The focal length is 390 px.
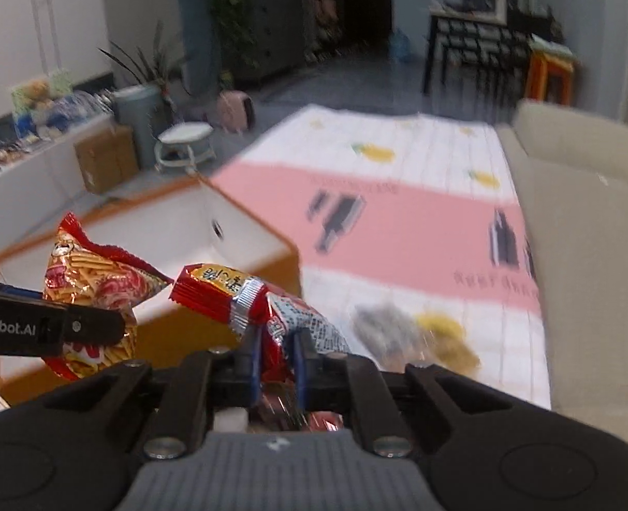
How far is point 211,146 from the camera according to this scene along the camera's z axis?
181.1cm

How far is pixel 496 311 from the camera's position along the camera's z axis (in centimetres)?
43.2

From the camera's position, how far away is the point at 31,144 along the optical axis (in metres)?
1.354

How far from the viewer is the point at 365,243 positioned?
556 mm

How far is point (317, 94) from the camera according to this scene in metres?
2.959

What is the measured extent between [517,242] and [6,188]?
171.0cm

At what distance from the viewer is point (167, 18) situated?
215.1cm

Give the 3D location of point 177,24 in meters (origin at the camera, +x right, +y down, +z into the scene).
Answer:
(-0.931, -1.628, 2.261)

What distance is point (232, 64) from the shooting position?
2905 mm

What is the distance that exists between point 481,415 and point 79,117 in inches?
80.45

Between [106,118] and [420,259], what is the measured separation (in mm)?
1757

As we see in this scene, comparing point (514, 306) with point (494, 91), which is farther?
point (494, 91)

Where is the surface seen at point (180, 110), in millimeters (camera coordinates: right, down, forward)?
(-927, -1023, 2487)

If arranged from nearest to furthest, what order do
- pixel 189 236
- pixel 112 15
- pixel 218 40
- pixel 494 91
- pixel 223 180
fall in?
pixel 189 236 → pixel 223 180 → pixel 112 15 → pixel 218 40 → pixel 494 91

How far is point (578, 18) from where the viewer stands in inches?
76.06

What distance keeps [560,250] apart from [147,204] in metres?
0.616

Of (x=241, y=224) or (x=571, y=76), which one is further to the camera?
(x=571, y=76)

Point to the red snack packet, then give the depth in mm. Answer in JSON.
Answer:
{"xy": [229, 294], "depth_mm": 157}
